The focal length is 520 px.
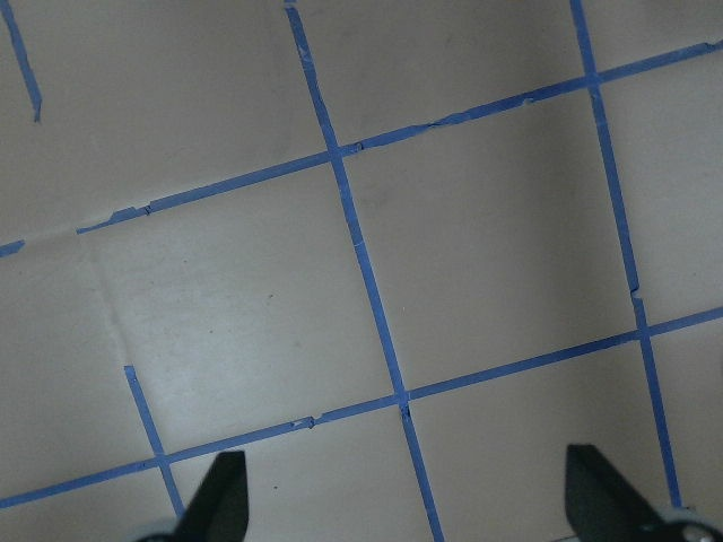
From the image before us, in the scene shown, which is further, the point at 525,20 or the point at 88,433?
the point at 88,433

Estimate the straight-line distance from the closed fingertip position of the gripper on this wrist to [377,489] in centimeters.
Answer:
40.5

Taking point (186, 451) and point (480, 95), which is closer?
point (480, 95)

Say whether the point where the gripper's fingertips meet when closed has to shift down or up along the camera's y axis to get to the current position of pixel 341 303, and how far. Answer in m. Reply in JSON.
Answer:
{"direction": "up", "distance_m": 0.029}

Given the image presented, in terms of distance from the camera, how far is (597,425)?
521mm

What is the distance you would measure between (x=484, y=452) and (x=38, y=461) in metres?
0.449

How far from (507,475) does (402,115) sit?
1.209 ft

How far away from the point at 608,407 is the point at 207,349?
0.398m

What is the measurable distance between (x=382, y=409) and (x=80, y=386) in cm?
29.8

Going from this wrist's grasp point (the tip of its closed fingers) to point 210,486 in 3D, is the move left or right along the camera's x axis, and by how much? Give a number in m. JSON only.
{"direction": "left", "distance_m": 0.048}

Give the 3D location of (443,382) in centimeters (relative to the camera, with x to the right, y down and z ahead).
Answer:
(7.9, 10.8, 51.6)

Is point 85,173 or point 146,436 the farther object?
point 146,436

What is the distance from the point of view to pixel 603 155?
1.570 feet

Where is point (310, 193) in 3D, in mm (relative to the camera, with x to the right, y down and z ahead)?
(-49, -73, 485)

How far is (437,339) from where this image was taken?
0.507m

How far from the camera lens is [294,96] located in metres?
0.470

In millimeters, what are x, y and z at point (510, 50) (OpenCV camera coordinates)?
(130, -197, 463)

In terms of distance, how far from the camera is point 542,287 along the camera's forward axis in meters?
0.499

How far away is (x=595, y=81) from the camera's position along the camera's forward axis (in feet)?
1.535

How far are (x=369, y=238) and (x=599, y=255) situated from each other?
21.6cm

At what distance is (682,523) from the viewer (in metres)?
0.103

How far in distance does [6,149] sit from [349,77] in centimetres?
32.2

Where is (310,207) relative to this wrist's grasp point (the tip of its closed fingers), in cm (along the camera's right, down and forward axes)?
(-6.1, -11.9, 32.7)

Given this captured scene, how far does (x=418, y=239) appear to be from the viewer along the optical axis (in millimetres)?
492

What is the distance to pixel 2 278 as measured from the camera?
0.499m
